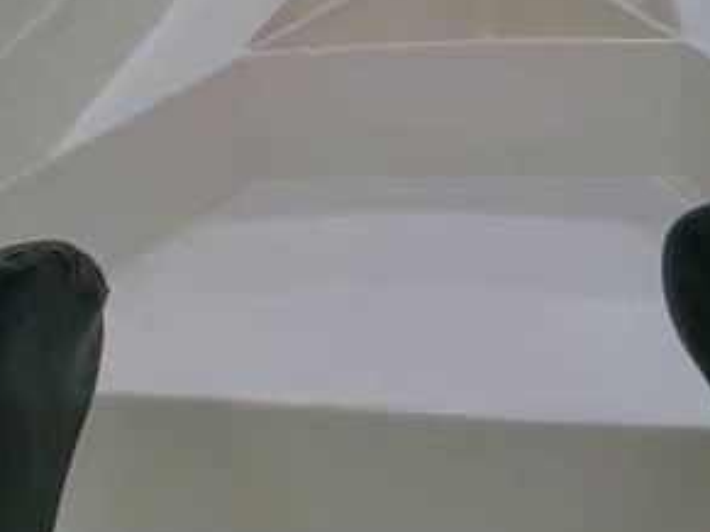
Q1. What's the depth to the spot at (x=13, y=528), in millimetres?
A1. 76 mm.

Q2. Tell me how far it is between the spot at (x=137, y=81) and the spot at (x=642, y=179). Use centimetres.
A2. 13.5 cm.

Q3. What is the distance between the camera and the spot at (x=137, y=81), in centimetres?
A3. 26.2 cm.

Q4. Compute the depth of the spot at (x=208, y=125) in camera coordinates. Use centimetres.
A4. 20.2 cm.

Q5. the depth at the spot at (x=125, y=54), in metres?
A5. 0.274 m.

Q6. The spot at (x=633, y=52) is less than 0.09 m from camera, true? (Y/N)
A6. N.

